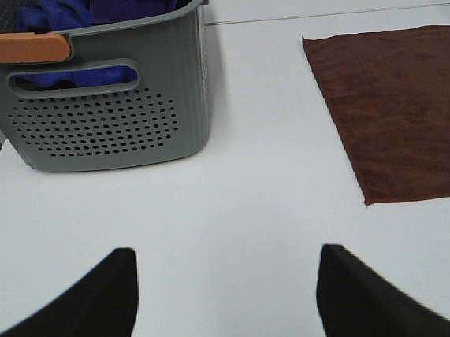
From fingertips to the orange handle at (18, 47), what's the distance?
0.313 meters
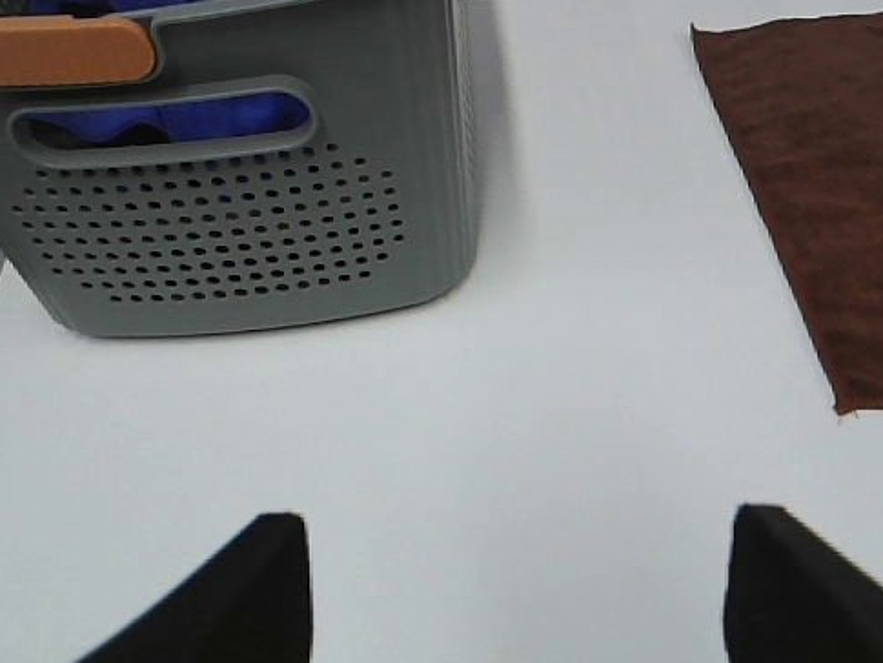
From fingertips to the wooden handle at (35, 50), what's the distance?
0.313 meters
